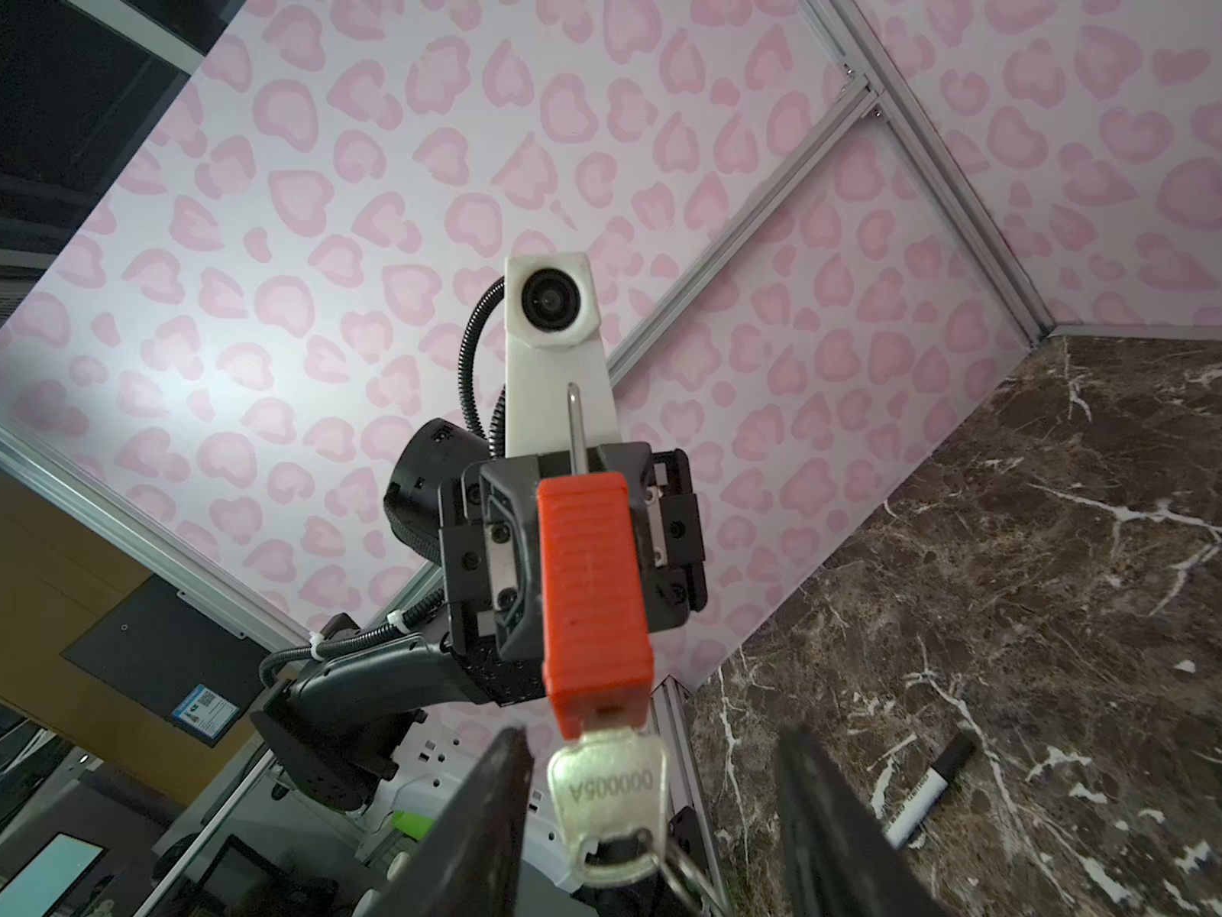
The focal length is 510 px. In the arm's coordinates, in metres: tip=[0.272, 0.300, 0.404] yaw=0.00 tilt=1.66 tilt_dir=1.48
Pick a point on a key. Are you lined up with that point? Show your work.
Key: at (613, 750)
Where the gripper would land, going straight down: (642, 754)
Offset right in the picture ≈ -0.008 m
Offset up in the picture ≈ 0.006 m
Picture right, in the arm's axes = (cos(yaw), sin(yaw)) = (cos(0.00), sin(0.00)) = (1.000, 0.000)
Picture up, in the arm's axes = (-sin(yaw), cos(yaw)) = (0.000, 1.000)
Move = offset right * picture right + offset up * picture up = -0.008 * (1.000, 0.000) + 0.006 * (0.000, 1.000) = (-0.008, 0.006) m
Target = tip + move = (0.272, 0.300) + (-0.008, 0.006) = (0.264, 0.306) m
Length of the move = sqrt((-0.008)^2 + 0.006^2) = 0.010 m
Lined up (within 0.02 m)? 0.010 < 0.02, so yes
